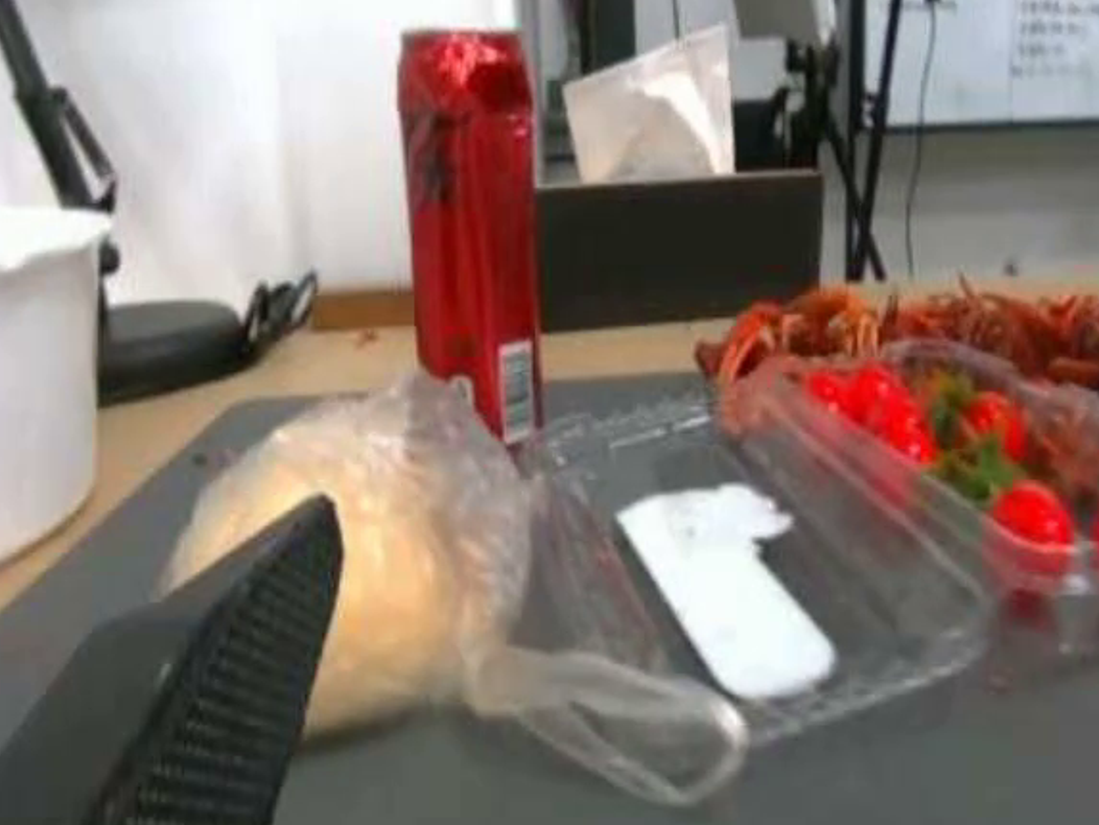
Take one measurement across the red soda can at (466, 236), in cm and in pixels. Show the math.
Physical size ~ 5.2 cm
Edge pixels: (411, 238), (533, 234)
Size in the image = sqrt((533 - 411)**2 + (238 - 234)**2) = 122 px
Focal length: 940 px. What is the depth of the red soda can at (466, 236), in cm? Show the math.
Depth = focal length * physical size / size in the image = 940 * 5.2 / 122 = 40.1 cm
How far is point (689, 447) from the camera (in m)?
0.407
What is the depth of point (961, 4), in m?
2.460
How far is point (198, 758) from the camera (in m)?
0.087
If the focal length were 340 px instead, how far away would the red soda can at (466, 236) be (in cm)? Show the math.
Depth = focal length * physical size / size in the image = 340 * 5.2 / 122 = 14.5 cm
